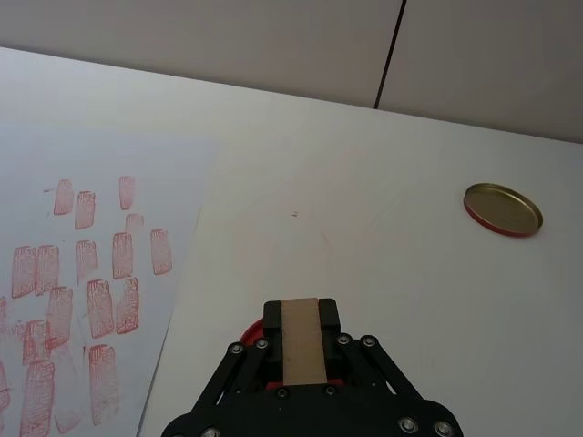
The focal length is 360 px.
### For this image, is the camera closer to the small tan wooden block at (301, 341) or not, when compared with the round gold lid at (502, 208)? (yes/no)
yes

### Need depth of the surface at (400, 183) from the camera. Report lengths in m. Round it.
Around 0.35 metres.

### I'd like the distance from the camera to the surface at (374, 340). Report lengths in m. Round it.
It's about 0.14 metres away.

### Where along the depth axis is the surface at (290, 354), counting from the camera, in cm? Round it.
Maybe 14 centimetres.

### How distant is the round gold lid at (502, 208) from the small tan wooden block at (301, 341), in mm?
Around 281 millimetres, point to point.

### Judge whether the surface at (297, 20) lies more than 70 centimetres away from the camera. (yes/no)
no

